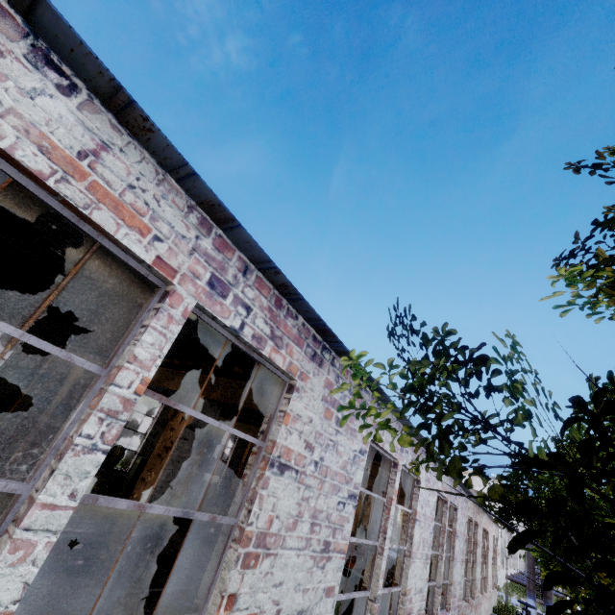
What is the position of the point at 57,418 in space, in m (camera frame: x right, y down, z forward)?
(-7.42, 3.29, 9.11)

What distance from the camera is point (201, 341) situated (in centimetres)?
496

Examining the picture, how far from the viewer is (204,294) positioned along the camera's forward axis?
278 centimetres

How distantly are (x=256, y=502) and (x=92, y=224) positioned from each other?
3.01 metres

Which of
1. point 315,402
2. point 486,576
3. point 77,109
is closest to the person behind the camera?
point 77,109

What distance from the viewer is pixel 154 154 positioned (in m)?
2.39

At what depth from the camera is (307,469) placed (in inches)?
158

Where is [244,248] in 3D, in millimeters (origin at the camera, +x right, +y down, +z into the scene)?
(-629, -590, 3072)

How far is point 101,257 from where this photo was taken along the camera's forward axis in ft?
11.1

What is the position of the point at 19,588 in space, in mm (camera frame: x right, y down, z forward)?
(-1634, 1596, 1746)

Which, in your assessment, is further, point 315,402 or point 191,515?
point 315,402

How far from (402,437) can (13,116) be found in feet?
13.2

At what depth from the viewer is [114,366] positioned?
7.46 feet

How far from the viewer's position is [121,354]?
7.61 feet

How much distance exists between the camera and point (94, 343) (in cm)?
869

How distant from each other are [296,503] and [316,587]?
1387mm

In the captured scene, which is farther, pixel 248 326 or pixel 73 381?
pixel 73 381

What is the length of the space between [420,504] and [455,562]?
230 inches

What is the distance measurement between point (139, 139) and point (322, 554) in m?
5.25

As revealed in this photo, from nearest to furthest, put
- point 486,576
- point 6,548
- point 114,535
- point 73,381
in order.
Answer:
1. point 6,548
2. point 114,535
3. point 73,381
4. point 486,576

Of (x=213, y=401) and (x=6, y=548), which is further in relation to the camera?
(x=213, y=401)

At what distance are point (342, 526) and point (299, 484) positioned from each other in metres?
1.54

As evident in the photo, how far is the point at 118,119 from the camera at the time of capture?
221cm
